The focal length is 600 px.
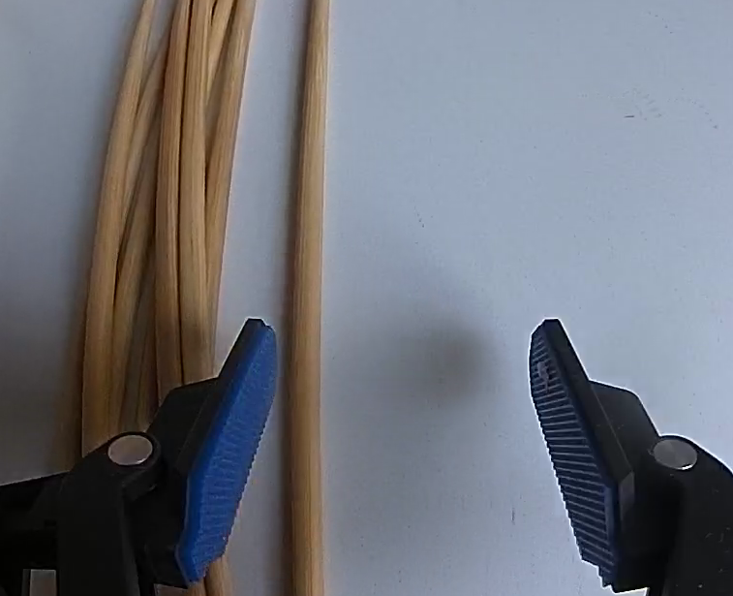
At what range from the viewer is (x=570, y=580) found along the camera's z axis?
121mm

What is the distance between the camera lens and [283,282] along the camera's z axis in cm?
15.5

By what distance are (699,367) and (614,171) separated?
0.057m

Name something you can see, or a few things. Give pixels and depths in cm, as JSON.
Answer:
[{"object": "white counter", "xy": [690, 122], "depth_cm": 14.8}]

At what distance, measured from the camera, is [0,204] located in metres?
0.181

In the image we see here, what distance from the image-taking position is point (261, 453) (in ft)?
0.468

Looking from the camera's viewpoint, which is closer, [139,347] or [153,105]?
[139,347]

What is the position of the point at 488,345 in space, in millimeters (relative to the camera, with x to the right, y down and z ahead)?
(29, 12, 141)

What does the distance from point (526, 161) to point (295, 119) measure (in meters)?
0.068

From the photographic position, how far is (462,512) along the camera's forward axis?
13.1 centimetres

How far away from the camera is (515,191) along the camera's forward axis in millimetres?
151

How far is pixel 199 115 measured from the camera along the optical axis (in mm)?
164

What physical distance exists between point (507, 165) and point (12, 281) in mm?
158

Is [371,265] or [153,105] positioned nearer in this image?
[371,265]

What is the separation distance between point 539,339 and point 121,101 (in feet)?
0.490

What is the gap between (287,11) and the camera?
0.184m

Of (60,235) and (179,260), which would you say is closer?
(179,260)

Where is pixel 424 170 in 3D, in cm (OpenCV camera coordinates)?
(1.6, -3.4, 15.7)
